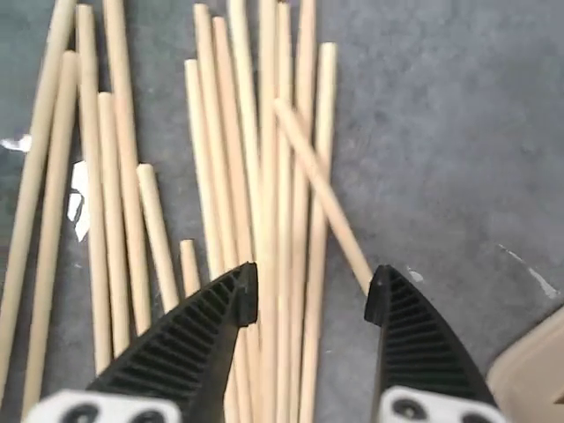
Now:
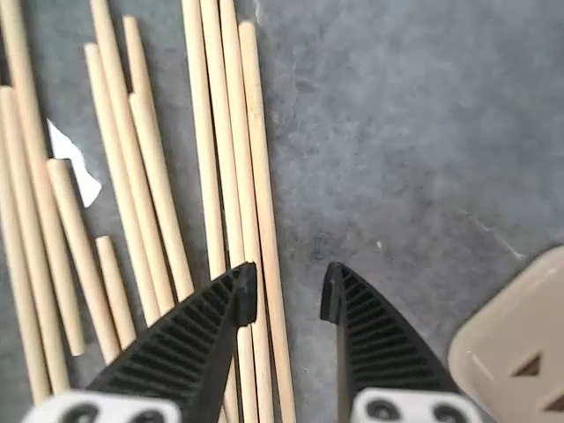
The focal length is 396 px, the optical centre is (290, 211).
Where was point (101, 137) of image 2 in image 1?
[189, 147]
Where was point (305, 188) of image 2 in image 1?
[371, 210]
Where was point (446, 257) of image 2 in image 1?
[495, 285]
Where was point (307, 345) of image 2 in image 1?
[357, 356]
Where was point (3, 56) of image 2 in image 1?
[103, 63]
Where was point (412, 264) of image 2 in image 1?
[463, 289]
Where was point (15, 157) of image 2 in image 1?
[106, 158]
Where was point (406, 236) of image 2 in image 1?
[461, 263]
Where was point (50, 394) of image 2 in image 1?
hidden
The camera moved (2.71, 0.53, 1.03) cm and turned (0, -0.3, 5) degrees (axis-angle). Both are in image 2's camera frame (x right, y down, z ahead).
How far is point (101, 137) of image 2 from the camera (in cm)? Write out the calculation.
Same point in image 1: (189, 147)
Lens distortion: small
With the camera's turn undone = (189, 147) rotated by (0, 0.3, -5) degrees = (186, 156)
Parallax in x = 186 − 101 = 85 px
Pixels from centre = 186 − 290 = -104 px
Depth = (focal length × move right − pixels from centre × move ahead) ÷ parallax = (396 × 2.71 − (-104) × 1.03) ÷ 85 = (1073.16 − (-107.12)) ÷ 85 = 1180.28 ÷ 85 = 13.9 cm
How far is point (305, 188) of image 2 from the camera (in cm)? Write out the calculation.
Same point in image 1: (371, 210)
Lens distortion: small
With the camera's turn undone = (371, 210) rotated by (0, 0.3, -5) degrees = (373, 203)
Parallax in x = 373 − 305 = 68 px
Pixels from centre = 373 − 290 = 83 px
Depth = (focal length × move right − pixels from centre × move ahead) ÷ parallax = (396 × 2.71 − 83 × 1.03) ÷ 68 = (1073.16 − 85.49) ÷ 68 = 987.67 ÷ 68 = 14.5 cm
